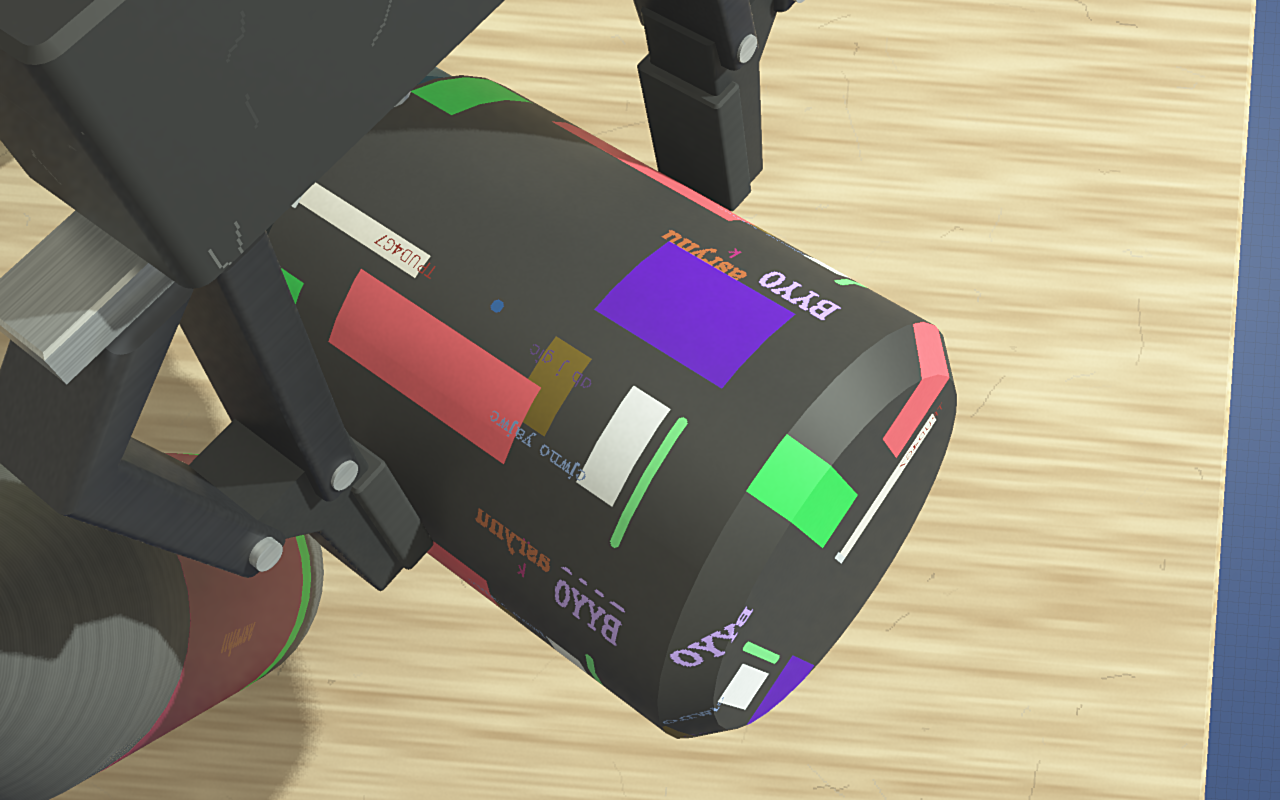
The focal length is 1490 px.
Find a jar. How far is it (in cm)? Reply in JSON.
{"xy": [616, 398], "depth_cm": 21.7}
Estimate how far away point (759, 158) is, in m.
0.27
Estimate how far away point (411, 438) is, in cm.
23.5
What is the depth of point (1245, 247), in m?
1.21
